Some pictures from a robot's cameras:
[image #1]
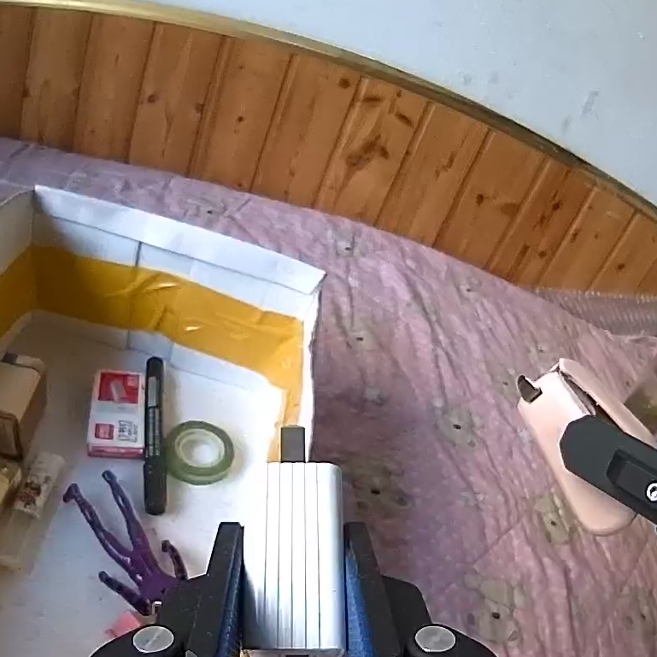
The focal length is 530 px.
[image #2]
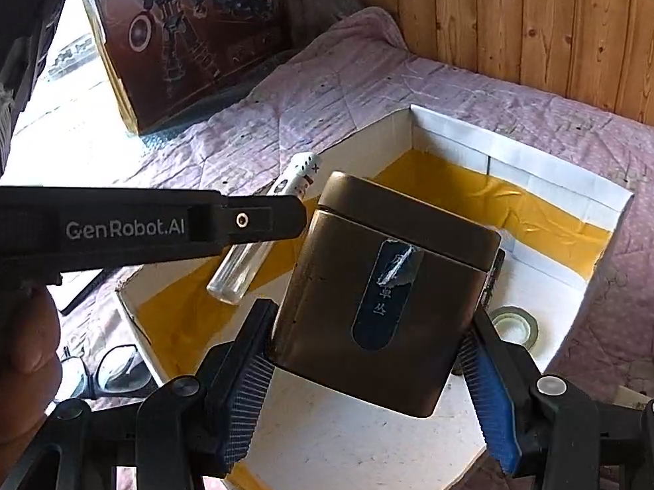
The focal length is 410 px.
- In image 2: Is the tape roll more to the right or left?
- Right
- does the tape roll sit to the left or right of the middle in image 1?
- Left
